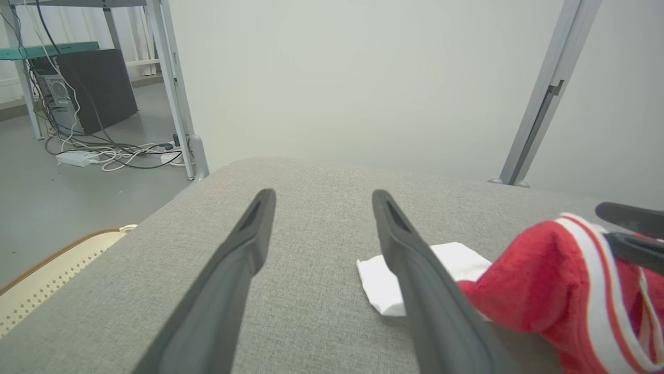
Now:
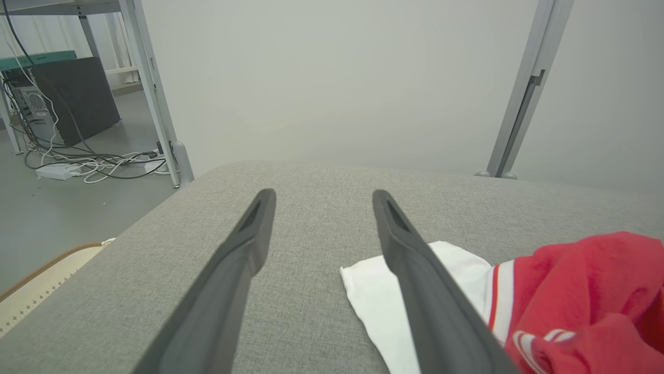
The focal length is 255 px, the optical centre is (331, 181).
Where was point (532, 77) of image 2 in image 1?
[550, 86]
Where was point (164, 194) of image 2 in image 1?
[178, 185]
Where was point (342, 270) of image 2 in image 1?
[359, 263]
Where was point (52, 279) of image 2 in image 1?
[71, 260]
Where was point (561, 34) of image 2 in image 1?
[582, 44]
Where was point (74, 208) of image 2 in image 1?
[92, 194]
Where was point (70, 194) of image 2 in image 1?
[88, 181]
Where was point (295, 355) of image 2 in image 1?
[313, 339]
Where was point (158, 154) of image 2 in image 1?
[174, 146]
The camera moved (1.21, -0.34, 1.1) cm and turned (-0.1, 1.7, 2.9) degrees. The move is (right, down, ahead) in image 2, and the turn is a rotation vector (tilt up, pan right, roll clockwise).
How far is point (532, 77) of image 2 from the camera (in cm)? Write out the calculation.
In image 1: (550, 86)
Lens distortion: too large to triangulate
Estimated depth ≈ 56.4 cm
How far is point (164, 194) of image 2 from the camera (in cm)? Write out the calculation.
In image 1: (178, 185)
Lens distortion: small
Without the rotation = (178, 185) rotated by (0.1, -1.7, -2.9) degrees = (168, 193)
Parallax in x = 168 - 164 = 4 px, too small to triangulate
Estimated depth ≈ 102.1 cm
